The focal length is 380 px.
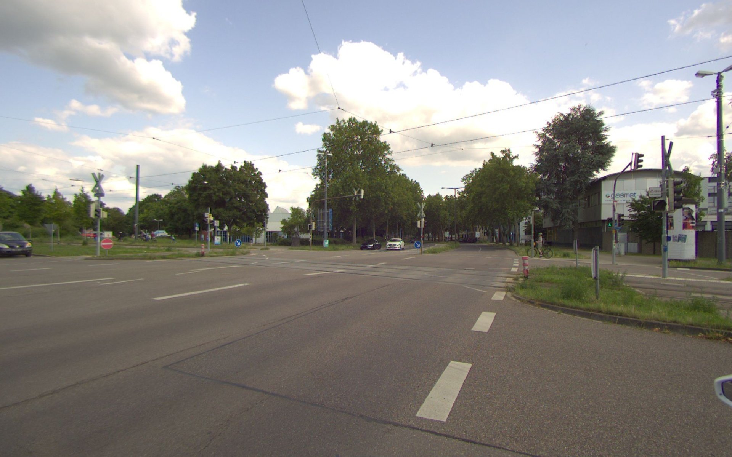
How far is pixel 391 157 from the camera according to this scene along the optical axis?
185ft

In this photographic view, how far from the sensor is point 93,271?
13220mm

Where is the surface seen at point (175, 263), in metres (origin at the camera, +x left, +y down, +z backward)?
(8.64, 1.39, -16.80)

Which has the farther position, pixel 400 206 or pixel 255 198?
pixel 400 206

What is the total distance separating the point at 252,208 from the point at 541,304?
5474 cm

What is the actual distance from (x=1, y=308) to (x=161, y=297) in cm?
255

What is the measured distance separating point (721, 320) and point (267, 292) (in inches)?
328

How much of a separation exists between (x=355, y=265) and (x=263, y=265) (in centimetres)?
403

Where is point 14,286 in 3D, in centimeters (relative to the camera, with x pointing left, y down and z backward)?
(865, 131, -916)

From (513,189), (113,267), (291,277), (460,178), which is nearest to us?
(291,277)

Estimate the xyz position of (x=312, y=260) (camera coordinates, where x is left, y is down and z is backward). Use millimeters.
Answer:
(3005, 1509, -19919)

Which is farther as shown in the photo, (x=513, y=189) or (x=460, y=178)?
(x=460, y=178)

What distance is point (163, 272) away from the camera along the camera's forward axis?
12666 mm

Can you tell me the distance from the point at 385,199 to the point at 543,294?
47.7 m

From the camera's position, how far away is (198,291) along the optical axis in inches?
352

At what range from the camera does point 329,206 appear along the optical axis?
5675 cm

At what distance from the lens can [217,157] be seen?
5677cm

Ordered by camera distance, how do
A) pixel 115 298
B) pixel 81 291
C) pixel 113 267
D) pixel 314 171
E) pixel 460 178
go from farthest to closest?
pixel 460 178 → pixel 314 171 → pixel 113 267 → pixel 81 291 → pixel 115 298

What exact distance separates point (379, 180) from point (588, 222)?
2989 cm

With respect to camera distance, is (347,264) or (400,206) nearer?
(347,264)

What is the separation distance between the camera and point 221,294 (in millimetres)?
8472

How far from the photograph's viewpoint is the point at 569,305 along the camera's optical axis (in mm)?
7013

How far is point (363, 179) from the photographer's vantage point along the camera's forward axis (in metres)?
51.2
